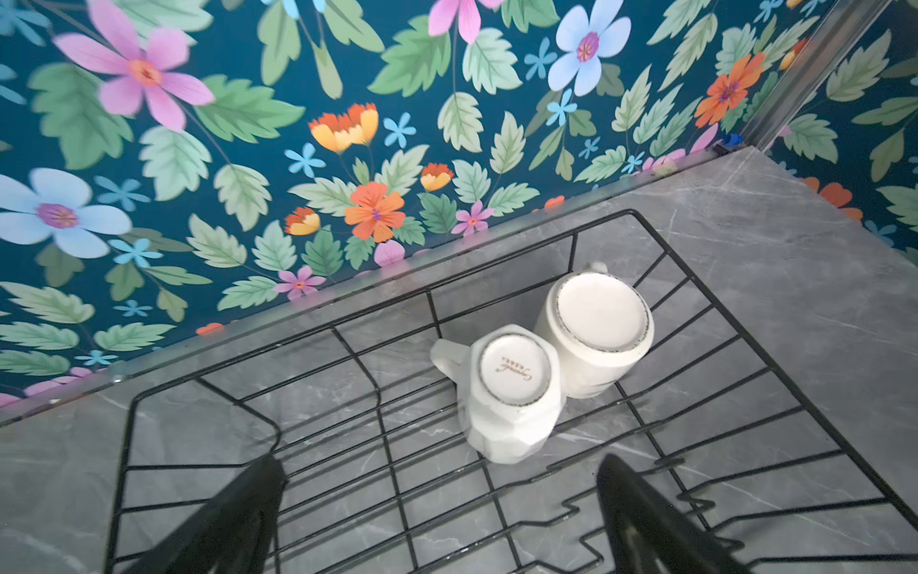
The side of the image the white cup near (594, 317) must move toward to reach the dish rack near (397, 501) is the left.
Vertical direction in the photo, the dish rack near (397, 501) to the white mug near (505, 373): up.
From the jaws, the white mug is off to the right as seen in the photo.
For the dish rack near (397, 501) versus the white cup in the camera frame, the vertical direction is down.
